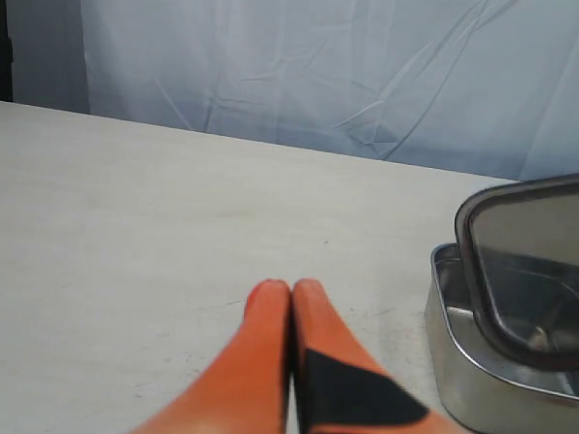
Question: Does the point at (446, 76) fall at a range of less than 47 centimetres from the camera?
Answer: No

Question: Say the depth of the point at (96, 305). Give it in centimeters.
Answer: That's 37.3 centimetres.

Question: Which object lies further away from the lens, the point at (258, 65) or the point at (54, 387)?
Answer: The more distant is the point at (258, 65).

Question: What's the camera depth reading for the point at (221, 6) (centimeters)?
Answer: The camera is 65.8 centimetres from the point at (221, 6).

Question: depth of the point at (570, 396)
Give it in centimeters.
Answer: About 29.8 centimetres from the camera.

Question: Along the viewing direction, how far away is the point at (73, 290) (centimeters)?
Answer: I'd say 38.1 centimetres.

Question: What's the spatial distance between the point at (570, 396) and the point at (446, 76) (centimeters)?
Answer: Roughly 51.3 centimetres.

